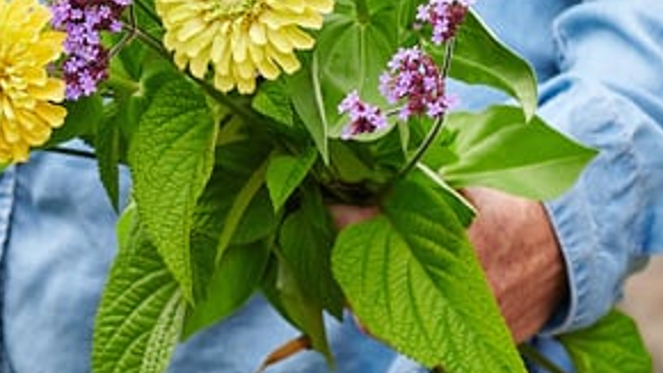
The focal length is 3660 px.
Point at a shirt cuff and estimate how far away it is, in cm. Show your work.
Position in the image: (618, 202)
Edges: (600, 319), (625, 99)
Size in pixels = √((625 - 600)² + (319 - 99)²) = 221 px
True size ≈ 8.9 cm
Depth = focal length · true size / size in pixels = 3660 · 8.9 / 221 = 147.4 cm
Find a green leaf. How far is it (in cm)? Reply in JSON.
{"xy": [133, 351], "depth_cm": 135.9}
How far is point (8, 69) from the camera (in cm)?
123.7
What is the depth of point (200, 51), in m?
1.22
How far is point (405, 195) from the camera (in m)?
1.33
